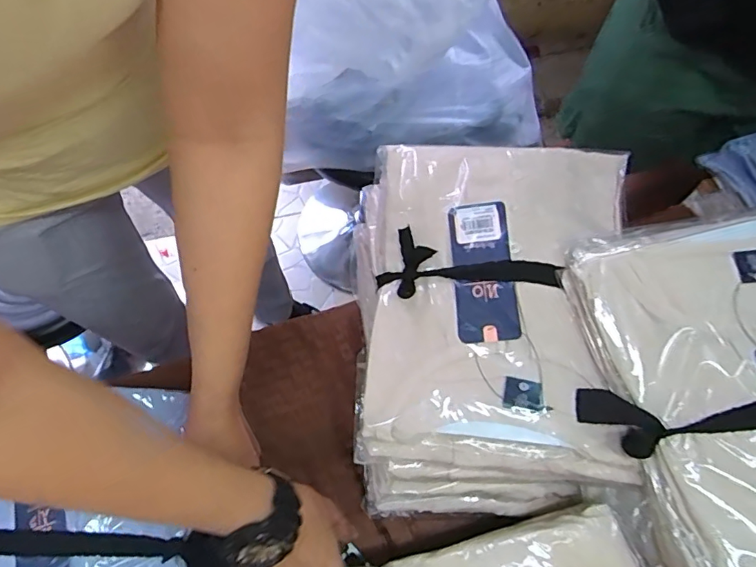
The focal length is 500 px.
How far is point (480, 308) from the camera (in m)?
0.38
